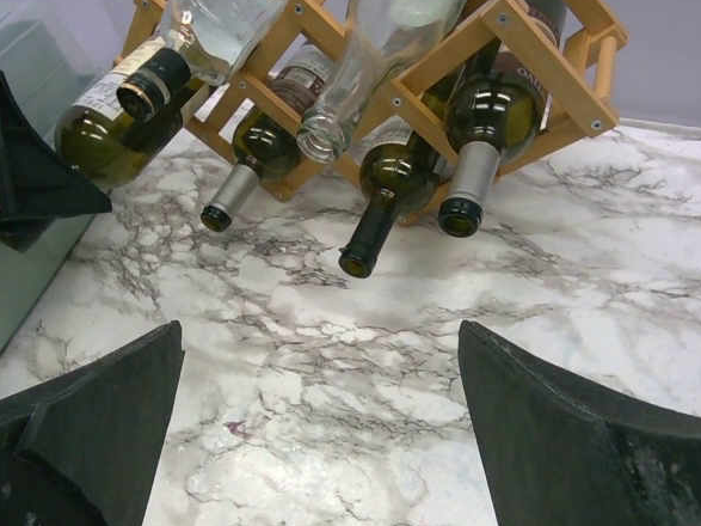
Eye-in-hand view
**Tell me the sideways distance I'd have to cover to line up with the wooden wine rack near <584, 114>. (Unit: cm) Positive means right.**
+18.3

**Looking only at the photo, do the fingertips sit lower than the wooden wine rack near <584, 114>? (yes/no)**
yes

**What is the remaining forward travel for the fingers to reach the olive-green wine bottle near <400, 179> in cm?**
24.9

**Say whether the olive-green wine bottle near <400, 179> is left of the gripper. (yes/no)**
no

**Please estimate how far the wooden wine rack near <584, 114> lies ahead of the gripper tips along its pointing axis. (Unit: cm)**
21.6

